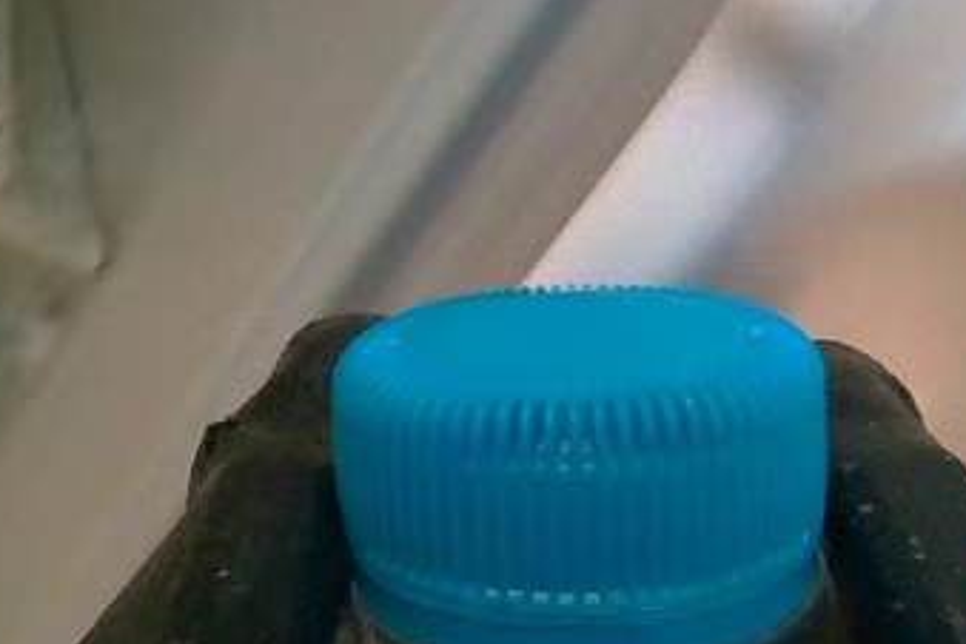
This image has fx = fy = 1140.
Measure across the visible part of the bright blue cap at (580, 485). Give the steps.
Actual span ≈ 2.9 cm
Edge pixels: (340, 485), (824, 485)
Apparent span = 824 - 340 = 484 px
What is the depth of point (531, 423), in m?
0.06
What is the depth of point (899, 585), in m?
0.06
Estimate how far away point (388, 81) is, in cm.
20.8
